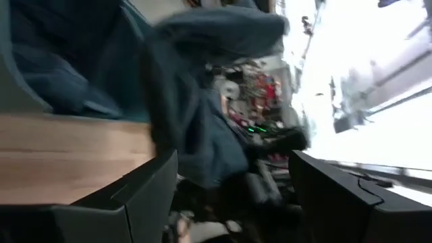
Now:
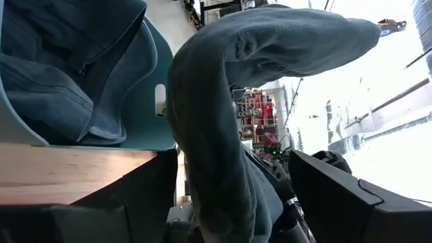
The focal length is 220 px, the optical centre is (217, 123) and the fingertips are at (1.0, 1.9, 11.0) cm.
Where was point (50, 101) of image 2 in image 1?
[51, 80]
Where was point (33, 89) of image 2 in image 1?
[37, 70]
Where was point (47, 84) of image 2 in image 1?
[47, 66]
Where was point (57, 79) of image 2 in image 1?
[55, 63]
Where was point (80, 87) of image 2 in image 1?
[76, 69]
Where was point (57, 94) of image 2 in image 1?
[55, 74]
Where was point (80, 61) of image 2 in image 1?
[74, 47]
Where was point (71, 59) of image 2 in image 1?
[66, 47]
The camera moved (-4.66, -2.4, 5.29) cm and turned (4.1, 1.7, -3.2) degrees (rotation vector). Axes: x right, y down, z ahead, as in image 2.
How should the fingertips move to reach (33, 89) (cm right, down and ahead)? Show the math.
In image 1: (37, 70)
Lens distortion: small
Corrected for the turn = (37, 70) rotated by (-4.1, -1.7, 3.2) degrees = (32, 75)
Parallax in y = 75 - 89 = -14 px
Pixels from centre = 75 - 123 = -48 px
Depth = (focal length * move down - pixels from centre * move ahead) / parallax = (220 * (-2.4) - (-48) * 5.29) / (-14) = (-528 - (-253.92)) / (-14) = -274.08 / (-14) = 19.6 cm
Right of the camera ~ -16.7 cm
Down from the camera ~ -3.1 cm
Offset = (right, down, depth) - fingertips = (-16.7, -3.1, 19.6) - (1.0, 1.9, 11.0) = (-17.7, -5.0, 8.6) cm
Between the fingers? no
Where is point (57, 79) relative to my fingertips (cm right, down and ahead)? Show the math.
In image 1: (55, 63)
Lens distortion: small, but there's too little parallax to triangulate reliably
Depth by eye ~ 21.1 cm
Right of the camera ~ -15.6 cm
Down from the camera ~ -4.2 cm
Offset = (right, down, depth) - fingertips = (-15.6, -4.2, 21.1) - (1.0, 1.9, 11.0) = (-16.6, -6.1, 10.1) cm
Between the fingers? no
